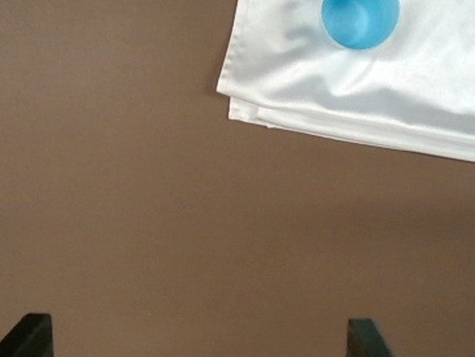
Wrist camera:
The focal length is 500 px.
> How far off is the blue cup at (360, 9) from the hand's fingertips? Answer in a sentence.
The distance separating the blue cup at (360, 9) from the fingertips is 15.8 inches.
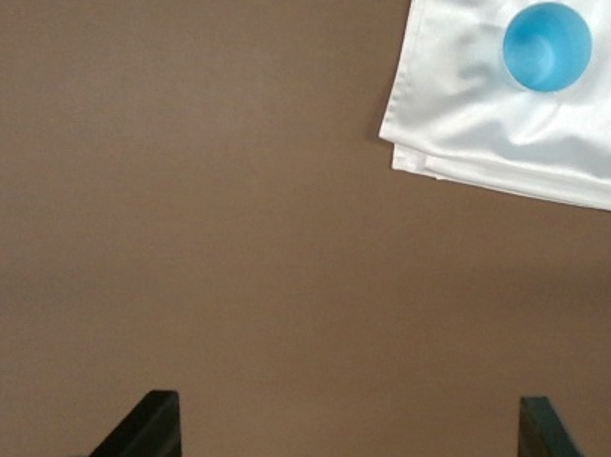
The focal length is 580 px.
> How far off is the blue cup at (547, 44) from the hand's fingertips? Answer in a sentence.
The distance separating the blue cup at (547, 44) from the fingertips is 16.1 inches.
